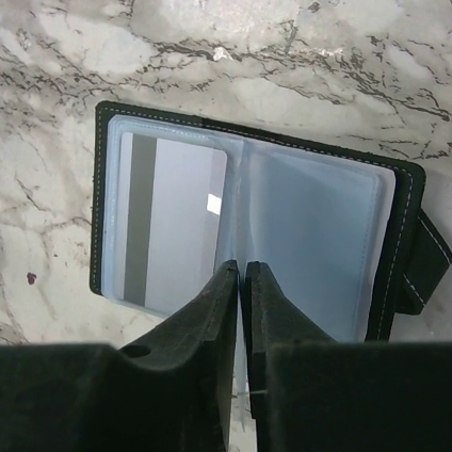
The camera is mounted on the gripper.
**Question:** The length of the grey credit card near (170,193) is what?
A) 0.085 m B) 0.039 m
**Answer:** A

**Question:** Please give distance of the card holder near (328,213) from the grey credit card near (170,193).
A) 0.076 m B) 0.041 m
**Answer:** A

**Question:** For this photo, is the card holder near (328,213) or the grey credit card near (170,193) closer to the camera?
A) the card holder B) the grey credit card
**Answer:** A

